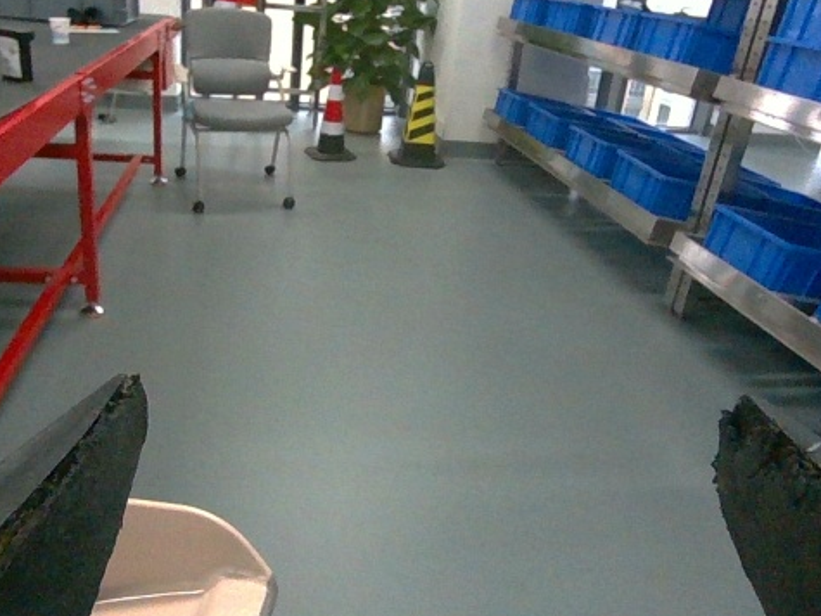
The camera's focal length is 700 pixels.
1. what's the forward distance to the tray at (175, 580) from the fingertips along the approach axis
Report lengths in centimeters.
8.2
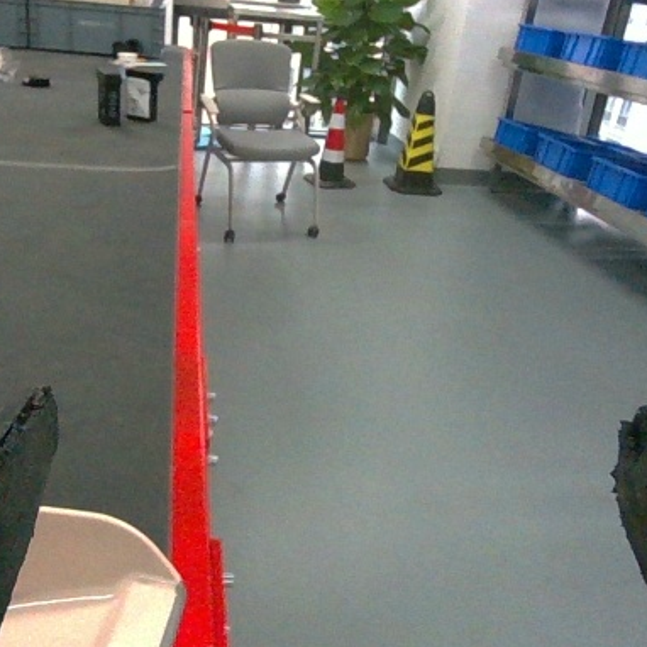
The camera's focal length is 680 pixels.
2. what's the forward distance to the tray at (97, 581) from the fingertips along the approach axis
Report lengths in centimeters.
9.6
